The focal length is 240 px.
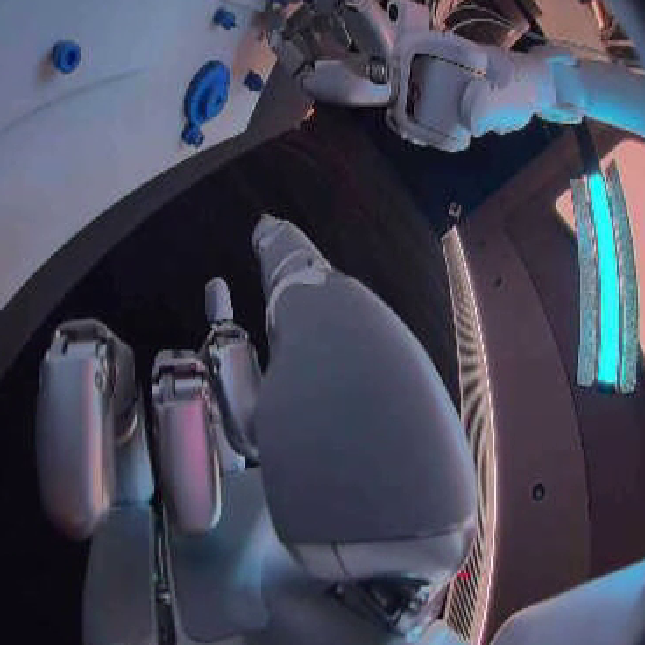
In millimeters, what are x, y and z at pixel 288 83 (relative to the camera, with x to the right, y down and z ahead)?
(-50, -367, 362)

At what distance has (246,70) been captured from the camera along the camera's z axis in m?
0.22

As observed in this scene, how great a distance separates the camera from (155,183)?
8.62 inches

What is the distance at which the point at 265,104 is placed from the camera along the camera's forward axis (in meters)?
0.35

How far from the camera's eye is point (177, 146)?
209 mm

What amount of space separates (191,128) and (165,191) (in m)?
0.09

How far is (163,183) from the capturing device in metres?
0.24

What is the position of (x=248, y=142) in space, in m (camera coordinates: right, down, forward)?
(-0.140, -0.292, 0.407)

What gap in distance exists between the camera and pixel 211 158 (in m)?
0.31

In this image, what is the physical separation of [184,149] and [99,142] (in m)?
0.14

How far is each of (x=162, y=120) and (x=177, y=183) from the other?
0.12 meters

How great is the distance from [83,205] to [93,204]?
0.01m

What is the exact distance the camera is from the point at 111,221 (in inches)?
7.02

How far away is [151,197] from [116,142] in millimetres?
116

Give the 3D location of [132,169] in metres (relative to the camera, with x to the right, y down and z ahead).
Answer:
(-0.178, -0.123, 0.161)

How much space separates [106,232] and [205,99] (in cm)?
15.8

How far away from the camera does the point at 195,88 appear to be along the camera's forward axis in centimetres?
16.1

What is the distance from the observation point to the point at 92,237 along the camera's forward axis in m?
0.16
